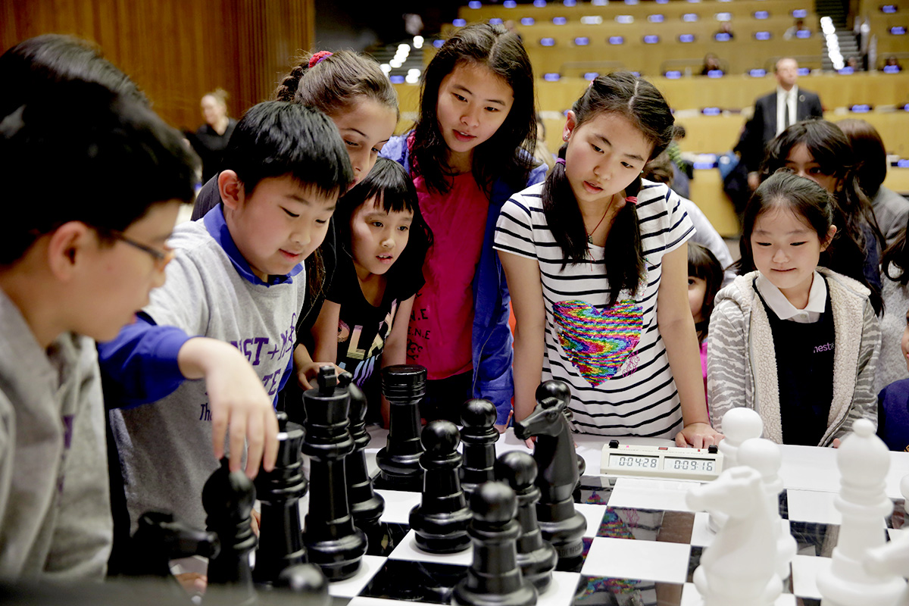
Query: width of the girl with ponytail seen at (607, 276)?
Result: 1.2 ft
Query: which of the eyeglasses and the girl with ponytail seen at (607, 276) does the camera see from farther away
Result: The girl with ponytail
Query: What's the z-distance of the girl in pink t-shirt seen at (467, 209) from the camera?
Result: 8.5 ft
